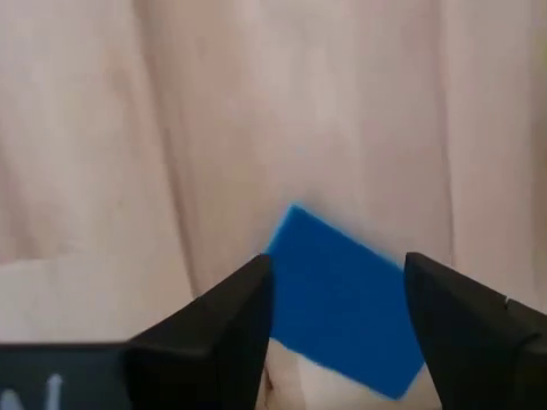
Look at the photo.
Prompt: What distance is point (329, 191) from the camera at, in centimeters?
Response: Looks like 18.4cm.

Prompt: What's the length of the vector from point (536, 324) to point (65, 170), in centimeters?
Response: ~18.5cm

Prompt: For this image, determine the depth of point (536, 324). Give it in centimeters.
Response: That's 6.0cm.

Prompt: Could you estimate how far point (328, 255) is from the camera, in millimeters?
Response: Around 180mm.

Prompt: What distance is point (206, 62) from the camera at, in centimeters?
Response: 17.1cm from the camera.

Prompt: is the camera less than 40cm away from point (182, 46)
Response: yes

